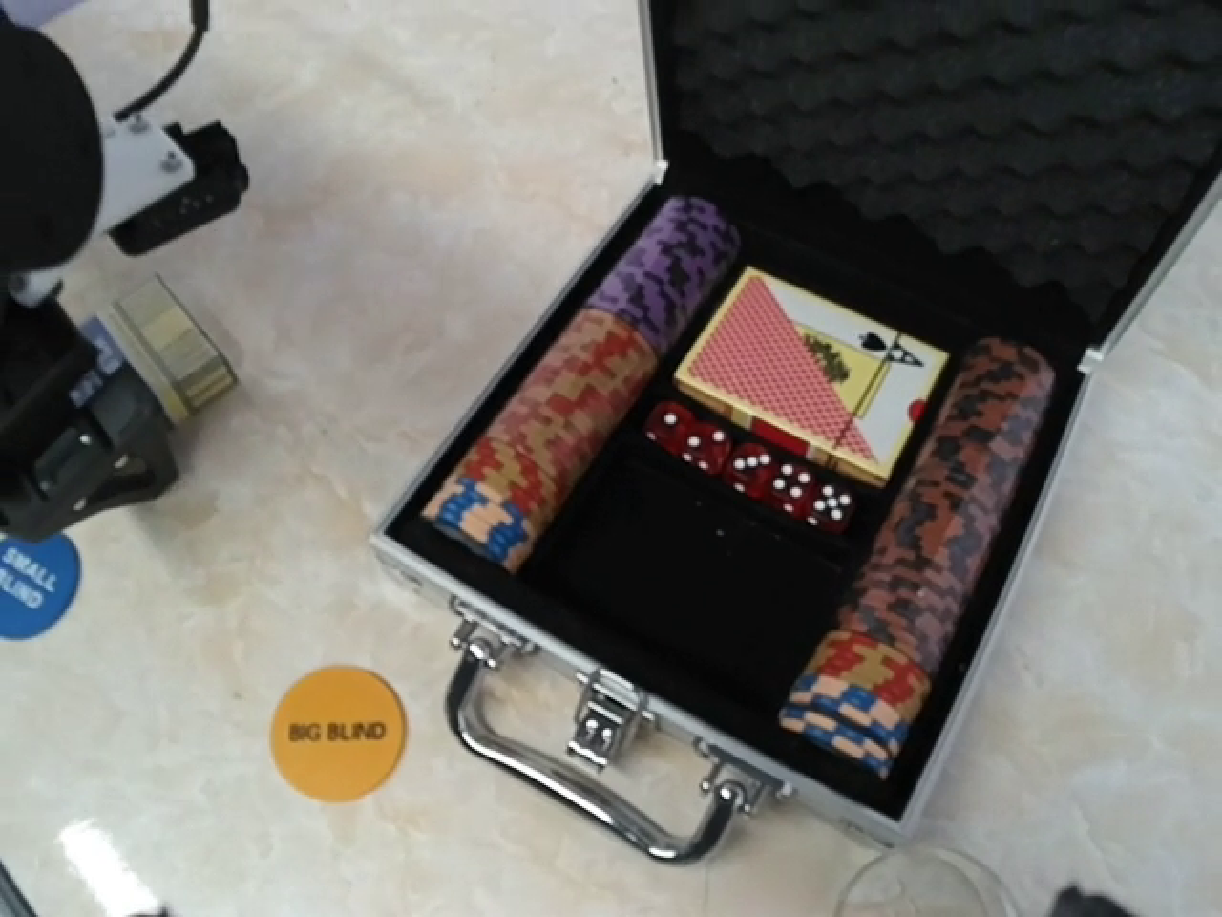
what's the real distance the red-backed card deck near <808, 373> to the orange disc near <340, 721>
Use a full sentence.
distance from the red-backed card deck near <808, 373> to the orange disc near <340, 721> is roughly 21.6 cm
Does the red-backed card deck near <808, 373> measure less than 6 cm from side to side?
no
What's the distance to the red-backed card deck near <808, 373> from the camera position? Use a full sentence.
The depth of the red-backed card deck near <808, 373> is 37.1 cm.
